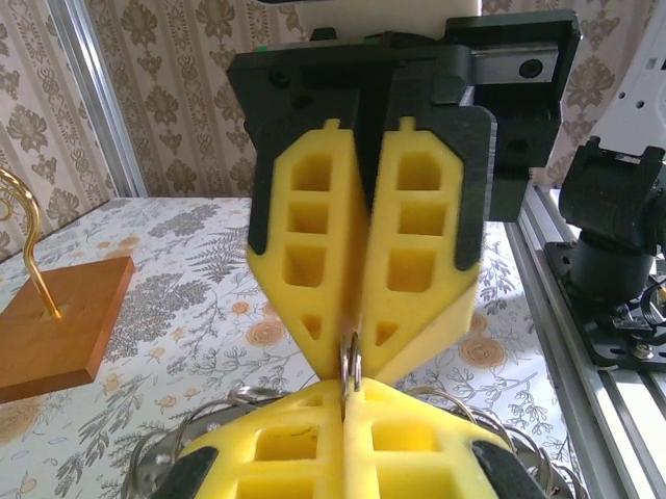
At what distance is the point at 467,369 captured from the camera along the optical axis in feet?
1.11

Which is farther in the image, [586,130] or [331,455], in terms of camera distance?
[586,130]

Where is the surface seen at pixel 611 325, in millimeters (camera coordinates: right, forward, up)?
(238, 348, -66)

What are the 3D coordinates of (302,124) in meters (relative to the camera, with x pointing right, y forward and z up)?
(-0.009, 0.109, 0.034)

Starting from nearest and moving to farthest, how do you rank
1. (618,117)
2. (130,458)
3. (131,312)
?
(130,458), (618,117), (131,312)

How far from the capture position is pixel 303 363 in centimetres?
36.1

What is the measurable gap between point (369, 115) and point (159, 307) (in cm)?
40.7

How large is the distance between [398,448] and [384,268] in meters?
0.04

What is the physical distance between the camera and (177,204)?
2.394ft

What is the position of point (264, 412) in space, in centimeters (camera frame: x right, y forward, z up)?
(-1.3, 7.5, -3.0)

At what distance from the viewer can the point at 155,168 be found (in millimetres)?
813

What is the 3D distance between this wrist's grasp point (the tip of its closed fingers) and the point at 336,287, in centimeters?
2.6

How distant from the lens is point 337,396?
0.08 m

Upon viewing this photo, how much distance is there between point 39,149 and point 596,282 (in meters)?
0.80

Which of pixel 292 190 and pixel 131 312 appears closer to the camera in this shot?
pixel 292 190

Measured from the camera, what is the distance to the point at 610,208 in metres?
0.33

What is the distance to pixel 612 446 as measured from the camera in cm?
26.9

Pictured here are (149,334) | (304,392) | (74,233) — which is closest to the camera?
(304,392)

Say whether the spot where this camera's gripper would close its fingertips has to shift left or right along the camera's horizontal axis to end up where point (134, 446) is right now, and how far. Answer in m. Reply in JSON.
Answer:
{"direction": "left", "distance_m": 0.152}

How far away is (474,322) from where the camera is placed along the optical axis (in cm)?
38.9

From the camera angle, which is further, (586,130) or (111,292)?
(586,130)

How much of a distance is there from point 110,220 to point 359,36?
2.248 feet

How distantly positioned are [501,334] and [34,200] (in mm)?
452

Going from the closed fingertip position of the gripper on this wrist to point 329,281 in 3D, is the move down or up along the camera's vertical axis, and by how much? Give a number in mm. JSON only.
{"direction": "up", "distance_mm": 27}

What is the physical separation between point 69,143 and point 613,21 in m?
0.87

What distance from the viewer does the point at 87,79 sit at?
0.71m

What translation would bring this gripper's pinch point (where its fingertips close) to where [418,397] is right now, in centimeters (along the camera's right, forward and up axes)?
(6.3, 22.4, -8.2)
